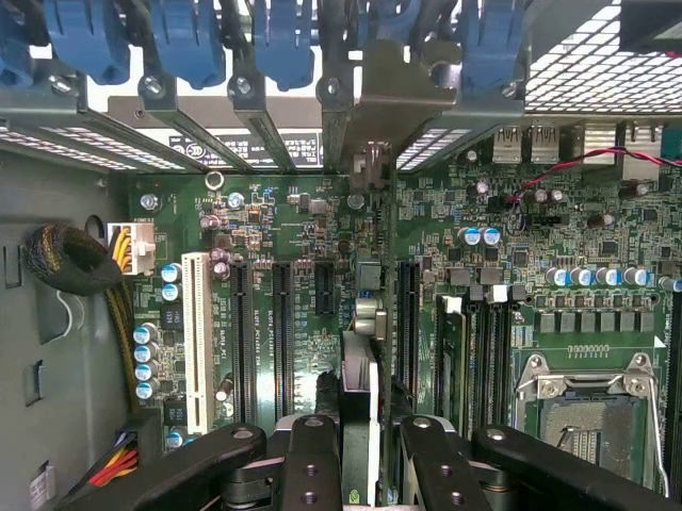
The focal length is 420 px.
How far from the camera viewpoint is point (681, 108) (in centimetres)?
16.5

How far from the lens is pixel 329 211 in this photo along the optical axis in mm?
207

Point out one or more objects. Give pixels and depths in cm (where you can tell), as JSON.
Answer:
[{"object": "gpu", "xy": [360, 373]}, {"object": "processor socket", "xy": [591, 410], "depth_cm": 21.6}]

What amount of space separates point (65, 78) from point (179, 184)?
11.2 cm

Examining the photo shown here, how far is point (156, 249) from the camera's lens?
205mm

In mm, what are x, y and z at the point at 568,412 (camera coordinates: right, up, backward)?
(119, -79, -216)

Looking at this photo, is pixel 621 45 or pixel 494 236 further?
pixel 494 236

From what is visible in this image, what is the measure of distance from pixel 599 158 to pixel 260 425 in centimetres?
20.2

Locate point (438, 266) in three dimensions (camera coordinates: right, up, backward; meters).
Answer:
(0.049, -0.003, -0.210)

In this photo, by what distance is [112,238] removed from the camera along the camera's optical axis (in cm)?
17.7

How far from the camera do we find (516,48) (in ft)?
0.275

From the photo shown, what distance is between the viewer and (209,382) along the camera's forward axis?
20.3 cm

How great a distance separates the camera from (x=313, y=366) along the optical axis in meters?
0.212

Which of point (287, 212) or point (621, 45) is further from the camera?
point (287, 212)

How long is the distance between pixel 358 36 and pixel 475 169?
131 millimetres

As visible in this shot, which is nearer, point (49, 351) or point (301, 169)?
point (49, 351)

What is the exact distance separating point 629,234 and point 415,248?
0.363 ft

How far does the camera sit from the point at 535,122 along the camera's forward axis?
18.1 centimetres
